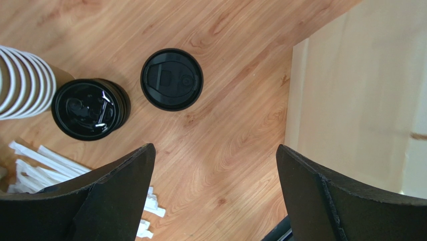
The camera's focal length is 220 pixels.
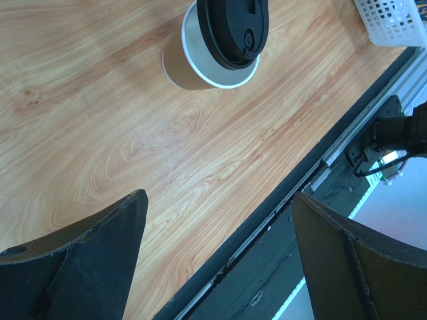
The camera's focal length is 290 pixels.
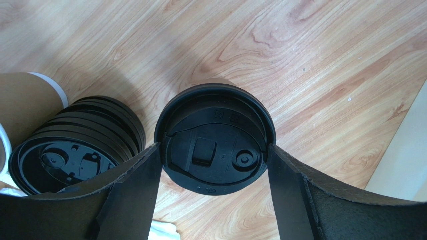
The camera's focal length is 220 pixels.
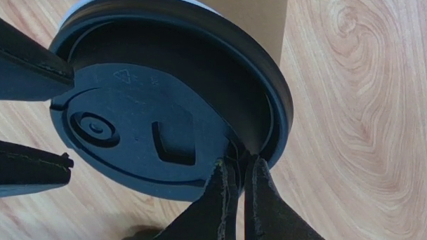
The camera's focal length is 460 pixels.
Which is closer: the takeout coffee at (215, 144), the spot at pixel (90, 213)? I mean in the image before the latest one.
the spot at pixel (90, 213)
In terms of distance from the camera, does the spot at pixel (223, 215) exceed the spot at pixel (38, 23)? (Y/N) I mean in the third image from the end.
Y
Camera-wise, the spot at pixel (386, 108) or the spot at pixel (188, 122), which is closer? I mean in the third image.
the spot at pixel (188, 122)
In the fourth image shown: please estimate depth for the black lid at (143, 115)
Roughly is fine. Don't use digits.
one hundred forty-eight millimetres
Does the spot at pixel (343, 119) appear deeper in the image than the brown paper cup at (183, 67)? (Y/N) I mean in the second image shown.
Y
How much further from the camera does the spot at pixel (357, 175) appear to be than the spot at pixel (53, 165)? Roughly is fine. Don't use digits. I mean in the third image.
ninety millimetres
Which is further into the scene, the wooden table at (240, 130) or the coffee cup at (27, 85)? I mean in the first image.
the wooden table
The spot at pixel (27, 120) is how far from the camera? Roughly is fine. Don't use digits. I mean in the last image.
three hundred seventy-five millimetres
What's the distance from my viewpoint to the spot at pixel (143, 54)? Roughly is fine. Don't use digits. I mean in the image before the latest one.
two hundred twenty-two millimetres
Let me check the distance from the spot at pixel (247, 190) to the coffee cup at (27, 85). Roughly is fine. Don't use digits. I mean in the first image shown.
three hundred seventy-five millimetres
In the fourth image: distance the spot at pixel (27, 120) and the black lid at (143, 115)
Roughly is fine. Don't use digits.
two hundred sixty millimetres
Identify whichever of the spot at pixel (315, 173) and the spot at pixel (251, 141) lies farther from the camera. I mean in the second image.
the spot at pixel (315, 173)
